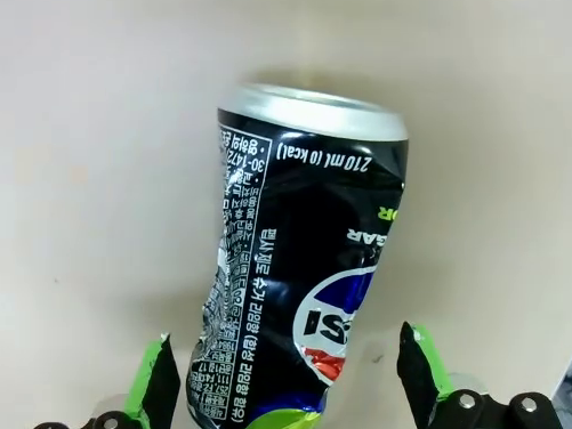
Between the spot at 153,267 and the dented black-and-silver can at pixel 295,320, the one lying at greater depth is the spot at 153,267.
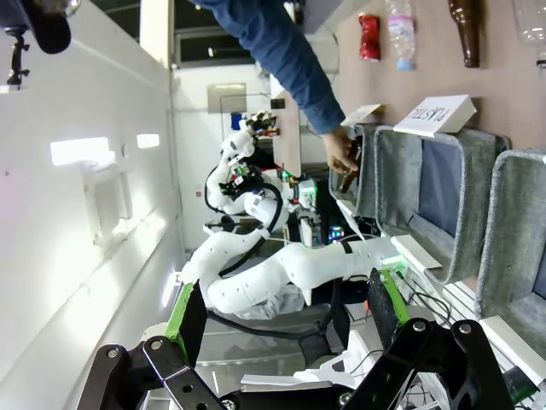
Between the spot at 223,39 and the red can at pixel 368,37, the one lying at greater depth is the spot at 223,39.
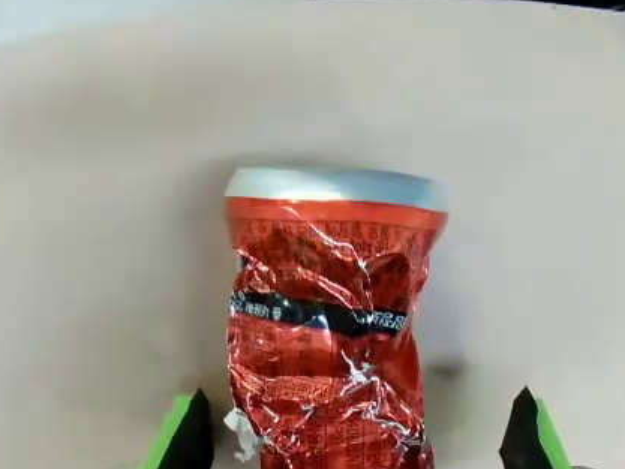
Between the spot at 499,327 and the spot at 394,310, the one lying at greater depth is the spot at 499,327.
